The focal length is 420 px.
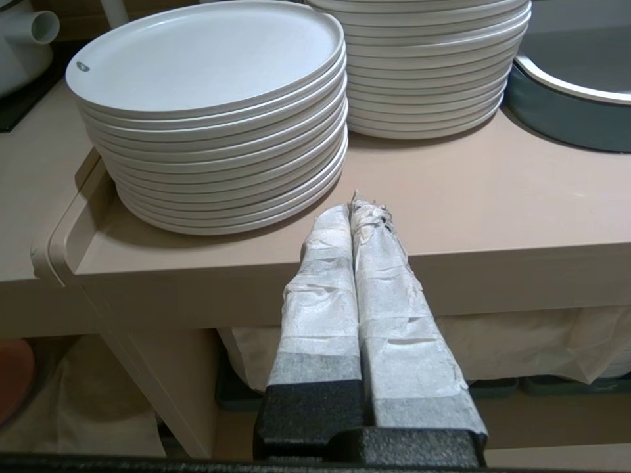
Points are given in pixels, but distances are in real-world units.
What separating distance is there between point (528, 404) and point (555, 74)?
1.763 feet

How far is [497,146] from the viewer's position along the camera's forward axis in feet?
1.484

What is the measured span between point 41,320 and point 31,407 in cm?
43.4

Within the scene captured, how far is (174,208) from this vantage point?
34.6cm

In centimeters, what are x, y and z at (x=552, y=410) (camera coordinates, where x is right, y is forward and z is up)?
(40.7, 71.7, -29.9)

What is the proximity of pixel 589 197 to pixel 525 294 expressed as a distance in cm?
10.8

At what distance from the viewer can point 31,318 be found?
1.303 ft

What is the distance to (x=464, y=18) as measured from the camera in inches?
14.75

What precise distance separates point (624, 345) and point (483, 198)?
1.359 feet

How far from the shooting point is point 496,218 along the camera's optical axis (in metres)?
0.371

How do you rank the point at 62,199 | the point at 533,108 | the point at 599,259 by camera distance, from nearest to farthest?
the point at 599,259
the point at 62,199
the point at 533,108

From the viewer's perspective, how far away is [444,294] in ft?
1.250

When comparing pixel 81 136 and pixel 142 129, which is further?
pixel 81 136

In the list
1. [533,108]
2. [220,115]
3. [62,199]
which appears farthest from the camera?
[533,108]

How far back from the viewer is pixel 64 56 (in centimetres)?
70.9

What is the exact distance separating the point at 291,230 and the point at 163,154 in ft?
0.410

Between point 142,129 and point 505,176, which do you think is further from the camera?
point 505,176

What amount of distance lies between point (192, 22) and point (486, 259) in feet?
1.259

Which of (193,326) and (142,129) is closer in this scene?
(142,129)

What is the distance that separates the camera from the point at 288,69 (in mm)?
336

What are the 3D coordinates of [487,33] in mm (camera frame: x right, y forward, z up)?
(160, 390, 189)

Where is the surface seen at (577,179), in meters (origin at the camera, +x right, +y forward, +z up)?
(0.254, 0.407, 0.055)

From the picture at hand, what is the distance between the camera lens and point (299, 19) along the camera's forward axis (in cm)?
40.5
